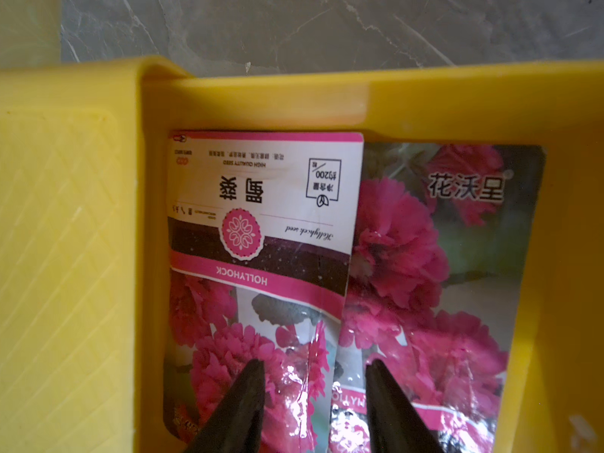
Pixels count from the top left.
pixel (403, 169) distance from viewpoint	4.0 inches.
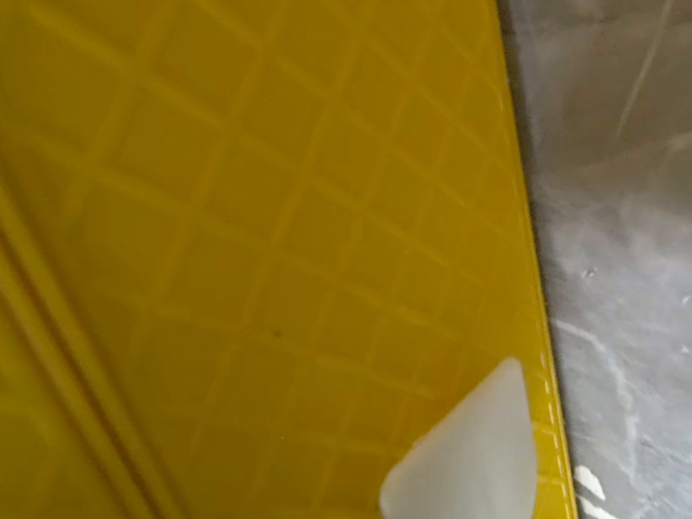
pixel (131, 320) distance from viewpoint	2.7 inches.
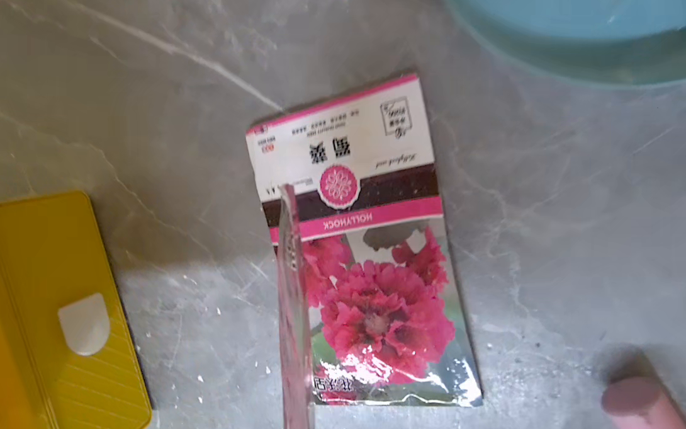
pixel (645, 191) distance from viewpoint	8.2 inches.
